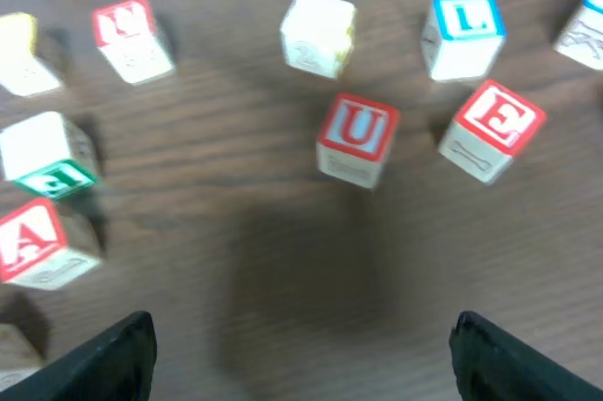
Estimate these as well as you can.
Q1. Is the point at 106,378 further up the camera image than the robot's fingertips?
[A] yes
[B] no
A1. B

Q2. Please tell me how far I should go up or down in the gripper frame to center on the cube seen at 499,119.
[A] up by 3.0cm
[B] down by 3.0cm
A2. A

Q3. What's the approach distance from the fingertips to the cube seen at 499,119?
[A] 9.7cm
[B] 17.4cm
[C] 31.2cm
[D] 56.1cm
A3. A

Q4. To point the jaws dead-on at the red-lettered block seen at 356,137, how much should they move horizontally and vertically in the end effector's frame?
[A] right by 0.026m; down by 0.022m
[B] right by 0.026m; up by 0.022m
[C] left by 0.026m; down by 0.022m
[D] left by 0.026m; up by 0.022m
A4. B

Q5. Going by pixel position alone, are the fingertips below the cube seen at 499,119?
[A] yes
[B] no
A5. A

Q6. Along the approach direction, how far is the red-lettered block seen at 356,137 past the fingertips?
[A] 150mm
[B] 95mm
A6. B

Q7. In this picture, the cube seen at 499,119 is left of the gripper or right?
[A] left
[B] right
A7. B

